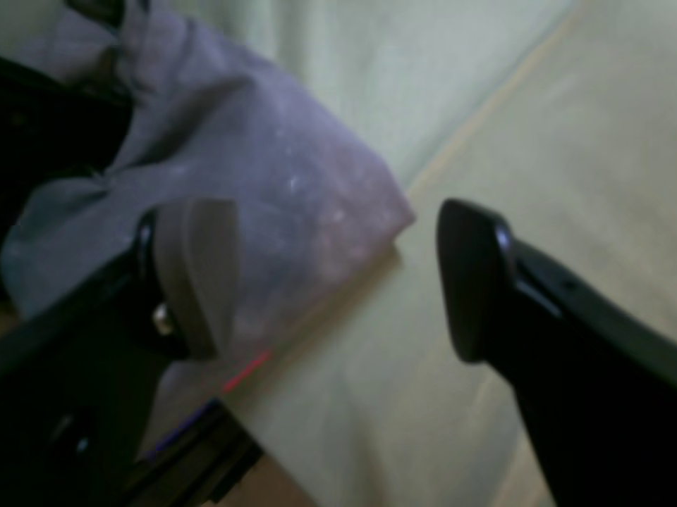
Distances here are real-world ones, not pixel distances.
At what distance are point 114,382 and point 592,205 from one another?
0.768 feet

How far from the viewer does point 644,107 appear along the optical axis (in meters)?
0.215

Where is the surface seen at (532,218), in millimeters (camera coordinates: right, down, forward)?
(107, -19, 212)

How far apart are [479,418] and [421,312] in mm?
63

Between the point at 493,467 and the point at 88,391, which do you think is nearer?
the point at 88,391

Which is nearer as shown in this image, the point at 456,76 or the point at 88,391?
the point at 88,391

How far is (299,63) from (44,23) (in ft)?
0.546

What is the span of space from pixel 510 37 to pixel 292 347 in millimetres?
216

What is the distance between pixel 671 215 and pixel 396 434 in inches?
7.47

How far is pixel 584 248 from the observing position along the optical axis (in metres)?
0.209

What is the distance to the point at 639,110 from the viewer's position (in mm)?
214

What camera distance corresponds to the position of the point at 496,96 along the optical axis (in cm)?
22.0

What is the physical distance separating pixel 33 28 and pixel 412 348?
305 mm

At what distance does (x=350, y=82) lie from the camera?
0.225 meters

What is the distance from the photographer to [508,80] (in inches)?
8.66

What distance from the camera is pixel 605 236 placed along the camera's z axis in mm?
209

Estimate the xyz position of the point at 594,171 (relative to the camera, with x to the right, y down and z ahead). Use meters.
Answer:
(0.141, -0.045, 0.213)

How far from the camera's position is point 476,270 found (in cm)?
8.2

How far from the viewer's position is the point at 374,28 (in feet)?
0.746

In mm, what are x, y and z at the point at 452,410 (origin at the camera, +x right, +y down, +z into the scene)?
(60, 83, 205)
